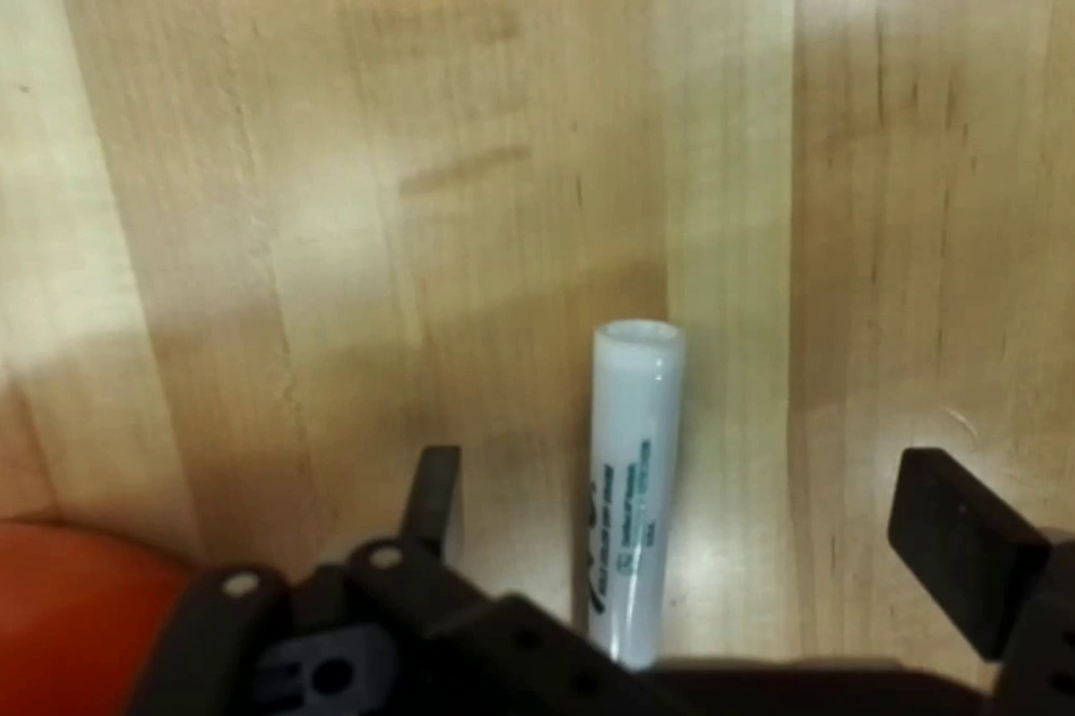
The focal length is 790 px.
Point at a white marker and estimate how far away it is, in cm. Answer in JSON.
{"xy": [636, 363], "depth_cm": 15.4}
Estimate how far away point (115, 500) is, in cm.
17.1
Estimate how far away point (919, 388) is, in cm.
18.0
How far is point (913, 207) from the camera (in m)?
0.167
